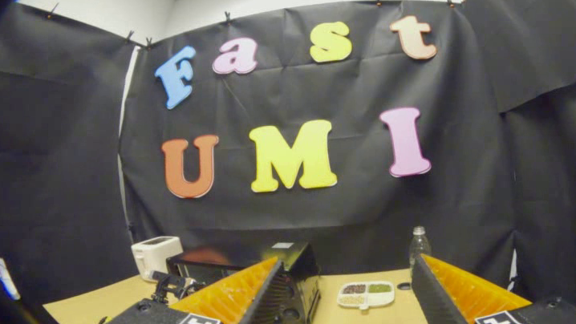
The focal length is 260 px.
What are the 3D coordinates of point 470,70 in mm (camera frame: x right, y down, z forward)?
(811, -489, 883)

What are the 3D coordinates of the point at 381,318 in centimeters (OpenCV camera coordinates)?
(20.3, 44.5, 48.9)

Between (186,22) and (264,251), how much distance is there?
1957mm

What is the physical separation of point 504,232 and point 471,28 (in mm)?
1161

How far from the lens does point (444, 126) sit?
0.908m

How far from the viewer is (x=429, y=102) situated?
2.996 feet

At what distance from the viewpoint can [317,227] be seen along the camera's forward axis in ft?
3.245

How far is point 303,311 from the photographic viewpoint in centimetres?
50.8

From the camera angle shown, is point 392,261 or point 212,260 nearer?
point 212,260

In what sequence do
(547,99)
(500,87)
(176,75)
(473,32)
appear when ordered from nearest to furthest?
(547,99) → (500,87) → (473,32) → (176,75)

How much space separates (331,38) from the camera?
1088 mm

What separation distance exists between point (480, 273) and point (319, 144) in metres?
0.957

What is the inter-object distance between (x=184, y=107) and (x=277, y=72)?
504 millimetres

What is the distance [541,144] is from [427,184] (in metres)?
0.500

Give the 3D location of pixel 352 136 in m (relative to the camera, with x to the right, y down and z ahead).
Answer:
(0.260, -0.117, 1.010)

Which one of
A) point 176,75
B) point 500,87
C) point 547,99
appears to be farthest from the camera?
point 176,75

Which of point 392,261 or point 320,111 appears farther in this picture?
point 320,111

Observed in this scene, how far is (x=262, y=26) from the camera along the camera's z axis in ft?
3.817

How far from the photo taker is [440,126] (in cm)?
90.7

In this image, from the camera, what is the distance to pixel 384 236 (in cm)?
91.4

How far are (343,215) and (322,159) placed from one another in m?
0.271

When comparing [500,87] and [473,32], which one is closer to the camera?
[500,87]

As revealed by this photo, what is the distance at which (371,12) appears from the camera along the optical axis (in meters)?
1.066
